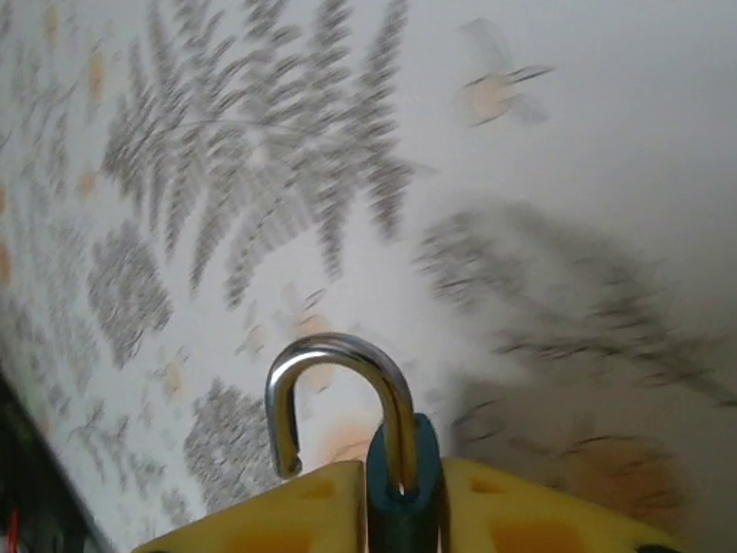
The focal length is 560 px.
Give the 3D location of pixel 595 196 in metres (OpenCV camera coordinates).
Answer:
(0.034, -0.012, 0.081)

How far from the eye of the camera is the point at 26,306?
31.6cm

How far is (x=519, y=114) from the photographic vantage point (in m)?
0.089

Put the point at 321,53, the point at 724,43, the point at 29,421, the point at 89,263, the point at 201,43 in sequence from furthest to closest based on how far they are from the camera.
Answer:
1. the point at 29,421
2. the point at 89,263
3. the point at 201,43
4. the point at 321,53
5. the point at 724,43

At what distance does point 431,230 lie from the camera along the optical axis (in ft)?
0.342

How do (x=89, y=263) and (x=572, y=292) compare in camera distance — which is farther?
(x=89, y=263)

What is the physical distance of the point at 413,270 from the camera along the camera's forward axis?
10.8 cm

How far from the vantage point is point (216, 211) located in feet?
0.525

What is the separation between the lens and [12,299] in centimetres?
33.9

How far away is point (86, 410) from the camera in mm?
255

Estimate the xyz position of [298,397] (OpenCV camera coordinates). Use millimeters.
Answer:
(-17, 29, 138)

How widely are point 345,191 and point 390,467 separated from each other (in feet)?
0.197

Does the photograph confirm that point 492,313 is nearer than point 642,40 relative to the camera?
No

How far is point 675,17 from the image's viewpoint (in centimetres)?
7.1

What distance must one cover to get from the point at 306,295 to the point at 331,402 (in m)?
0.026

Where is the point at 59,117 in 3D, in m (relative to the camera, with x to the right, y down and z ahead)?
(-0.136, -0.070, 0.252)

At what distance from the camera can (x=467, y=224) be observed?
9.8 centimetres

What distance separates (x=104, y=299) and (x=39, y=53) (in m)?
0.127

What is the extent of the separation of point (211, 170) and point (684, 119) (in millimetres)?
124

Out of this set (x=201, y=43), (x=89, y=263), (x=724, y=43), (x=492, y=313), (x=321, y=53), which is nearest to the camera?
(x=724, y=43)

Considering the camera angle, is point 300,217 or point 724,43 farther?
point 300,217

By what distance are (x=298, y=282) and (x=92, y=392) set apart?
16.0 cm

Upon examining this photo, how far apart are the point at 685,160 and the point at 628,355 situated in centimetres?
2.8
